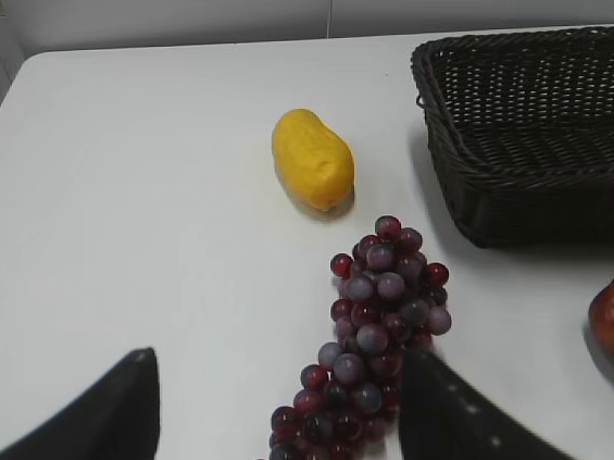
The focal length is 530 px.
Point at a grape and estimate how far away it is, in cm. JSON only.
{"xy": [438, 318], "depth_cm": 33.7}
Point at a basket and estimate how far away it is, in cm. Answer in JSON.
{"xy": [518, 103], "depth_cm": 50.6}
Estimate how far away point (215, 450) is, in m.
0.338
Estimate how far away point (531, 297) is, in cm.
40.4
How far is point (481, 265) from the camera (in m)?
0.426
